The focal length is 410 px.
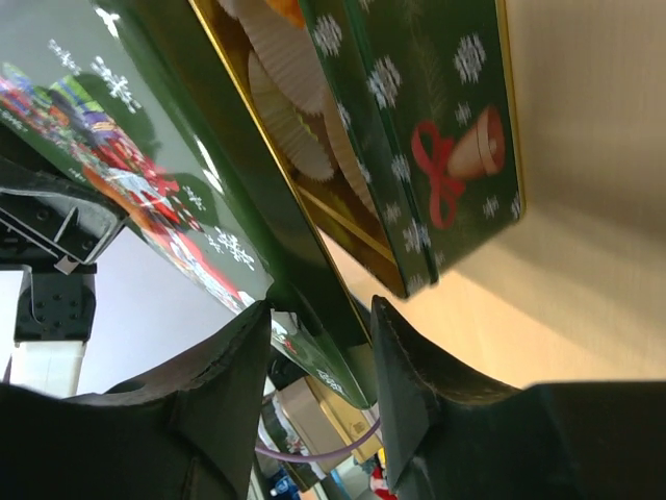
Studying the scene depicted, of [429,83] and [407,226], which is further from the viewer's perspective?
[407,226]

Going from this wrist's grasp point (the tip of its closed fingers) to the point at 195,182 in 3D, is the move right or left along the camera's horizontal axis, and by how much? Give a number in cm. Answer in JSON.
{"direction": "left", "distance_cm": 3.5}

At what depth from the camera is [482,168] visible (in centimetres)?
12.6

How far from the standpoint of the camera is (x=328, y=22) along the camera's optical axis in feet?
0.292

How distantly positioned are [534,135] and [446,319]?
0.633 feet

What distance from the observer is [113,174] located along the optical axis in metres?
0.173

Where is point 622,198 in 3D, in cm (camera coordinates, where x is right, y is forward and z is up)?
(7.5, 10.6, 1.4)

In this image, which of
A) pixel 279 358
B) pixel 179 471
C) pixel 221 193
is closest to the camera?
pixel 179 471

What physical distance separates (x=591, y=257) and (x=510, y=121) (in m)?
0.050

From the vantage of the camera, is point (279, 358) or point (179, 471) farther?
point (279, 358)

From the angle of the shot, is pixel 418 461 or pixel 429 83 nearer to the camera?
pixel 418 461

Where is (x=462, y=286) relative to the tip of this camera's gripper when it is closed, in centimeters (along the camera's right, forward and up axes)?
(7.8, 8.5, 0.0)

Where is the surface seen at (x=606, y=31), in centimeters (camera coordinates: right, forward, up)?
(5.7, 8.6, 4.7)

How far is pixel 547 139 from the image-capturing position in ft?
0.384

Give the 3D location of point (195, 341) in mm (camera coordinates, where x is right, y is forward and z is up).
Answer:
(-284, 833, -178)

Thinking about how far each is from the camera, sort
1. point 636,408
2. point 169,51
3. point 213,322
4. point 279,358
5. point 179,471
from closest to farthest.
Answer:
point 636,408, point 179,471, point 169,51, point 279,358, point 213,322

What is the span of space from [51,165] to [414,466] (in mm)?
253

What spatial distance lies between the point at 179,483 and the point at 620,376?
0.523 ft

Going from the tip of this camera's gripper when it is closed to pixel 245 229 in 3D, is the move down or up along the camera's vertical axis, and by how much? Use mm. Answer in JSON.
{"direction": "up", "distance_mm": 26}

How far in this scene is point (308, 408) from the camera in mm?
770

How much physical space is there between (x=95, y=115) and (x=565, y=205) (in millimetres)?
153

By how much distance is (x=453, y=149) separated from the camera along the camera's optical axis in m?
0.118

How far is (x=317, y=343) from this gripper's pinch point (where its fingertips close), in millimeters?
15

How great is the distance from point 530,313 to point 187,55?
0.168 meters

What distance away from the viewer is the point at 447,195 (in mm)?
125

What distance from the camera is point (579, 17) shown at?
0.089 metres

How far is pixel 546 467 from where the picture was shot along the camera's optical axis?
0.099 ft
